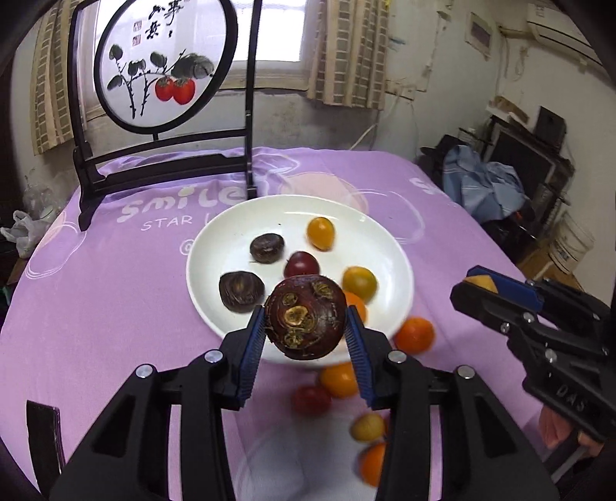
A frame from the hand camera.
After a quarter turn clockwise of the image, which of the dark red tomato seen at (311, 400) or the dark brown fruit seen at (307, 306) lies closer to the right edge?
A: the dark brown fruit B: the dark red tomato
A
With depth measured from the camera, does `depth(the dark red tomato seen at (311, 400)) < depth(the dark brown fruit seen at (307, 306))` hold?
A: no B: yes
A
Should the photographer's focus distance for the dark red tomato seen at (311, 400) be set nearer or farther compared with that for the dark brown fruit seen at (307, 306)?
A: farther B: nearer
A
Looking from the bottom of the picture upward, is the dark brown fruit seen at (307, 306) seen later than the dark red tomato seen at (311, 400)?
A: no B: yes
B
